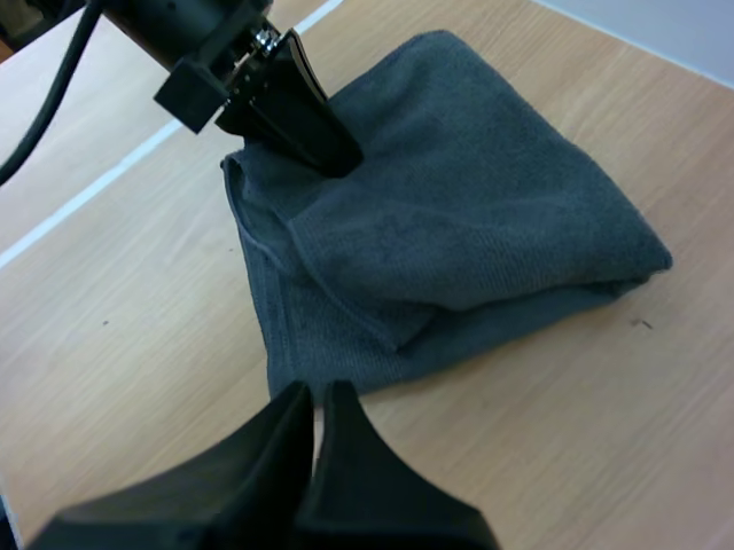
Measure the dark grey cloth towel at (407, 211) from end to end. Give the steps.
True size ≈ 17.3 cm
Edge pixels: (249, 274), (573, 146)
Apparent size = √((573 - 249)² + (274 - 146)²) = 348 px
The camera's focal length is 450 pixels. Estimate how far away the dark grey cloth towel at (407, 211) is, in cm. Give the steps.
Depth = focal length · true size / apparent size = 450 · 17.3 / 348 = 22.4 cm
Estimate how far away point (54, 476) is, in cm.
24.0
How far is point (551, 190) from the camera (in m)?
0.208
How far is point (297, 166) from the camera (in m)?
0.247
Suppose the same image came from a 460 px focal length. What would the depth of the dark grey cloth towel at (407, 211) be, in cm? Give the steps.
Depth = focal length · true size / apparent size = 460 · 17.3 / 348 = 22.9 cm
